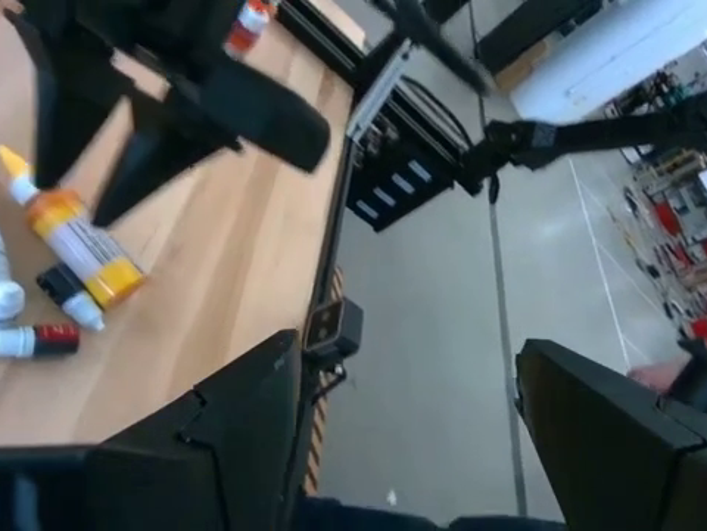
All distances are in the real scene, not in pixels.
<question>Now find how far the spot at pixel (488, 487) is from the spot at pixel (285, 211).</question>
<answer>163 centimeters.</answer>
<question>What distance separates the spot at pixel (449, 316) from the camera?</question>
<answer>207 centimeters.</answer>
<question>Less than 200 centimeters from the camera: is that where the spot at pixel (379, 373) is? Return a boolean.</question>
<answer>True</answer>
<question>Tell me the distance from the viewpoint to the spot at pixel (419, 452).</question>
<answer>158 centimeters.</answer>
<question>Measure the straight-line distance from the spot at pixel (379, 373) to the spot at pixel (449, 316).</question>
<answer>58 centimeters.</answer>
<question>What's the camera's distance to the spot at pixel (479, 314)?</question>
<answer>223 centimeters.</answer>
